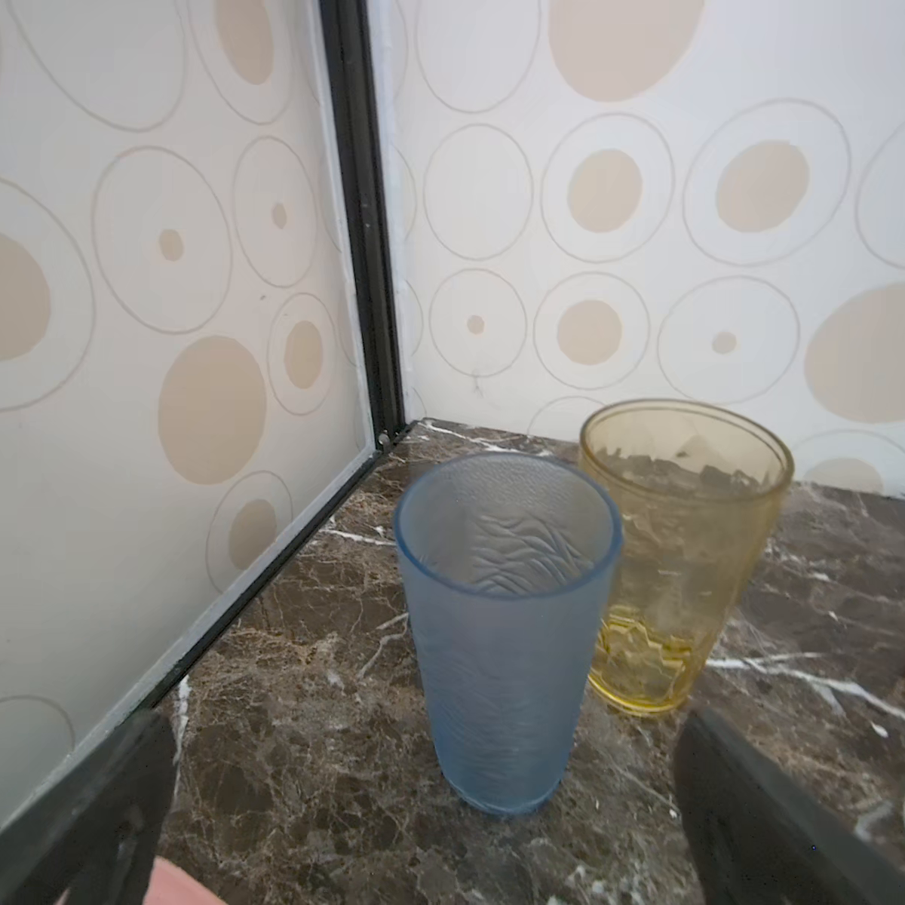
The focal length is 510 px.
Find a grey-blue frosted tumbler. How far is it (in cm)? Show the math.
Position in the image: (505, 526)
Edges: (496, 453), (546, 799)
Apparent size = sqrt((546 - 496)**2 + (799 - 453)**2) = 350 px
Actual size ~ 14.9 cm
Distance = focal length * actual size / apparent size = 510 * 14.9 / 350 = 21.7 cm
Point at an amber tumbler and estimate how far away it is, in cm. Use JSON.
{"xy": [696, 554], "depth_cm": 20.7}
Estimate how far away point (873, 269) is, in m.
0.37
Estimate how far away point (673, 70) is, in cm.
36.9
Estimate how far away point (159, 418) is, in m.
0.34
